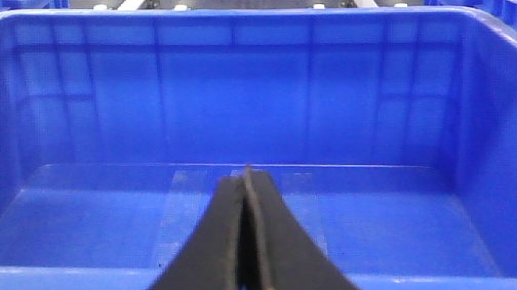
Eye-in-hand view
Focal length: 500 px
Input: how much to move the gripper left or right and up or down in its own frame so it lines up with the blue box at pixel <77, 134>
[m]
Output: left 0.161, down 0.160
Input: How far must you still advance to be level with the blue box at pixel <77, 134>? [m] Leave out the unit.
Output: 0.348
